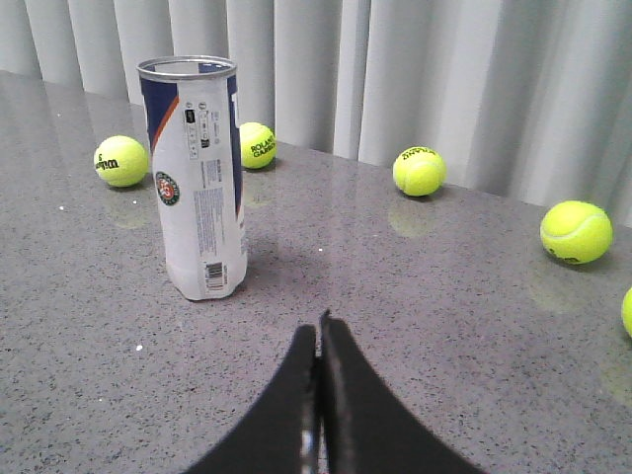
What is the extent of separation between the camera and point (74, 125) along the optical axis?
854 mm

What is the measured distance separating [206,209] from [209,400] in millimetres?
149

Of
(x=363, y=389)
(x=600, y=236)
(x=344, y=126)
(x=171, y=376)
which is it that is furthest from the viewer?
(x=344, y=126)

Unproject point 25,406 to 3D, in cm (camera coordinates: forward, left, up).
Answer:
(34.7, 20.3, -12.8)

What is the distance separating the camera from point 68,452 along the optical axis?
1.039 ft

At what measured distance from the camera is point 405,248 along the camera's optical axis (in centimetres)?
54.5

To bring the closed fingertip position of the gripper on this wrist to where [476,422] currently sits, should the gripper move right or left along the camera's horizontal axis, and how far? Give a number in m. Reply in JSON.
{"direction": "right", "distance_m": 0.113}

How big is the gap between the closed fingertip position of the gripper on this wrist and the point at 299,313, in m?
0.33

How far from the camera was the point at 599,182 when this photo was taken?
640mm

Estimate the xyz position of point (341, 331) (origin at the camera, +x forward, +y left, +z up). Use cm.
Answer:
(10.6, -0.6, -2.3)

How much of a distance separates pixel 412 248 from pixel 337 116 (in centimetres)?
30.7

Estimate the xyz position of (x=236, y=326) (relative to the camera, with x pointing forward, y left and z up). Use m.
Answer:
(0.424, 0.067, -0.088)

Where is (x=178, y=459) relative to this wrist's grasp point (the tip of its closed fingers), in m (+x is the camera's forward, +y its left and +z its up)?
(0.199, 0.089, -0.118)

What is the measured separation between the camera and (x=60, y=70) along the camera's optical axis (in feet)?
3.47

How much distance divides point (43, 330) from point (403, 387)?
30.1cm

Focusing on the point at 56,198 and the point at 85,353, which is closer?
the point at 85,353

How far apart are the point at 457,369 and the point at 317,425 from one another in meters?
0.33

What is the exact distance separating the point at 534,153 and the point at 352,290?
361 mm

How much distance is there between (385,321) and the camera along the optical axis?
43.7cm

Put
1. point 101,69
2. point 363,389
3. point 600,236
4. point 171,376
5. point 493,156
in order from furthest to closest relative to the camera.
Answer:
point 101,69, point 493,156, point 600,236, point 171,376, point 363,389

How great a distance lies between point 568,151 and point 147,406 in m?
0.57

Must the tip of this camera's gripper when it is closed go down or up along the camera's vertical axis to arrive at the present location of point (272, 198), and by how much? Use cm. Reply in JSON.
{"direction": "up", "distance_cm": 6.7}

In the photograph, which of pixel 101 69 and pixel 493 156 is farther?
pixel 101 69

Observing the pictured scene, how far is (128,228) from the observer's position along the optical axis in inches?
22.15

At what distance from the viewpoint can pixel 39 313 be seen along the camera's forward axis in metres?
0.43

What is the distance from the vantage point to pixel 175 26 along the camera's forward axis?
857 millimetres

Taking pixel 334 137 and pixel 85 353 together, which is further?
pixel 334 137
